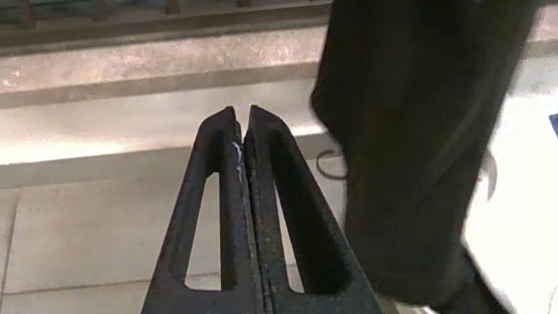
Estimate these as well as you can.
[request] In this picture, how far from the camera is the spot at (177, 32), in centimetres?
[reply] I'd estimate 97.0 cm.
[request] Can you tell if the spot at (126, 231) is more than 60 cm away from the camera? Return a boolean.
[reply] true
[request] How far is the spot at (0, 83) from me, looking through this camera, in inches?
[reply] The camera is 35.2 in from the spot at (0, 83).
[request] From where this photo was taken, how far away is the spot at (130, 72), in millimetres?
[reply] Roughly 925 mm from the viewpoint.
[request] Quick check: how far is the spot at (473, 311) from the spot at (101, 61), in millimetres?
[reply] About 681 mm, straight-line.
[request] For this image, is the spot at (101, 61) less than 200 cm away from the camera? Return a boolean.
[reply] true
